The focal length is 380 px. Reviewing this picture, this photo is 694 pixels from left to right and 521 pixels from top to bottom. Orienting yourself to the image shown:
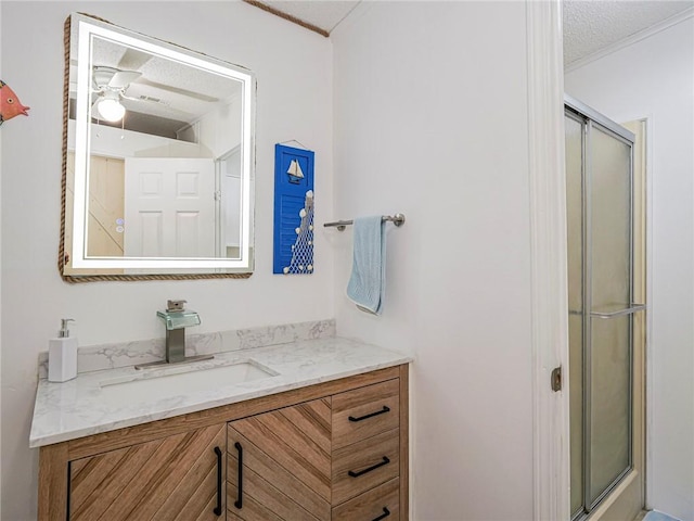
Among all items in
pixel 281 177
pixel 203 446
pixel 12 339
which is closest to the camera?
pixel 203 446

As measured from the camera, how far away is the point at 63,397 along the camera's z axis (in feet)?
3.35

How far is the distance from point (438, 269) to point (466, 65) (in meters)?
0.70

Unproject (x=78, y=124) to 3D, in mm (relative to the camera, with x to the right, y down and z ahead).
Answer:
(-899, -456, 1270)

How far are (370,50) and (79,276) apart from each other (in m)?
1.45

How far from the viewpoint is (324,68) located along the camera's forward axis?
1889 mm

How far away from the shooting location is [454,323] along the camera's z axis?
130 centimetres

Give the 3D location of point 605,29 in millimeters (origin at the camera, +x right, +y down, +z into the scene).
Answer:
(1269, -1131, 1860)

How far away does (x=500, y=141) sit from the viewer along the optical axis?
118 cm

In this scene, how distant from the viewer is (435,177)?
53.9 inches

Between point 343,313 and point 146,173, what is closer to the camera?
point 146,173

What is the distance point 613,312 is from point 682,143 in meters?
0.87

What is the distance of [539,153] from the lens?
1.08 metres

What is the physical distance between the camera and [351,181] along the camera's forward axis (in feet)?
5.81

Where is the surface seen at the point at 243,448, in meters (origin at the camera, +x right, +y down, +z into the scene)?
(-0.28, 0.51, 1.04)

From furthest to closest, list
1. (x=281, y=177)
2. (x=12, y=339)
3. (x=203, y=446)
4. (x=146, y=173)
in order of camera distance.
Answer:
1. (x=281, y=177)
2. (x=146, y=173)
3. (x=12, y=339)
4. (x=203, y=446)

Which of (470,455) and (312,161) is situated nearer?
(470,455)

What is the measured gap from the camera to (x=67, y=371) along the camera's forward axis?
116cm

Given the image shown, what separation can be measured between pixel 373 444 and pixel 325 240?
94cm

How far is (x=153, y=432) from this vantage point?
3.01ft

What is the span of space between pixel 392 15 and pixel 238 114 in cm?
75

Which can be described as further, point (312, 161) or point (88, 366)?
point (312, 161)

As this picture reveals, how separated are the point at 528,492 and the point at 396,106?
140 cm
